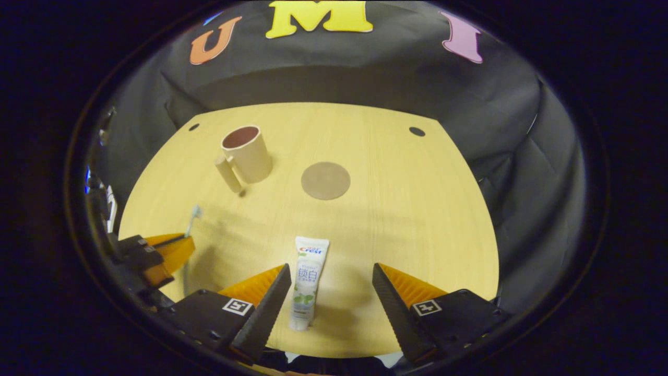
- does point (349, 318) sit closer to the lens than point (252, 205) does
= Yes
- I need to know which of point (431, 203) and point (298, 234) is farther from the camera.
= point (431, 203)
- depth from camera for point (466, 186)
Measure in metres. Digits only.
= 0.318
- Please tell me the depth of point (269, 276) as seen from the camera. Measure in metres. Digits only.
= 0.112
- How far do you reckon point (466, 186) is from point (298, 234)? Measure in metres. Digits only.
= 0.399
- Along the viewing direction, how far away is point (440, 159)? Measure in metres. Digits only.
= 0.369
- In the actual world, point (252, 205) is how far from point (269, 276)? Measure in metres. Digits only.
= 0.196
